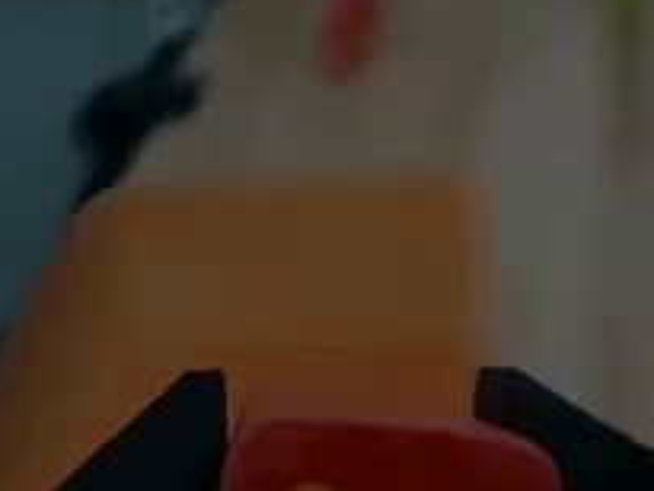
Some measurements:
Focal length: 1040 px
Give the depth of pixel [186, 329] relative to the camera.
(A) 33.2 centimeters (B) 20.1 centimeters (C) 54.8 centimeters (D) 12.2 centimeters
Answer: A
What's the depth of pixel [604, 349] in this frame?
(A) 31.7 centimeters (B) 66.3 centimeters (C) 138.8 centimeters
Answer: A
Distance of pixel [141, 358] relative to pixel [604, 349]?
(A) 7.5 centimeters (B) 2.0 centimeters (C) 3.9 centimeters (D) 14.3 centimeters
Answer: D
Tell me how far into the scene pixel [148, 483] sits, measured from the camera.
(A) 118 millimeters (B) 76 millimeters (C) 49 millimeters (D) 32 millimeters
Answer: B
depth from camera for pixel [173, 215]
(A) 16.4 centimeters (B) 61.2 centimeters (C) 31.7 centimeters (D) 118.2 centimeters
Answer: C
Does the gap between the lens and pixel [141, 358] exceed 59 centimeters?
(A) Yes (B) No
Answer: B
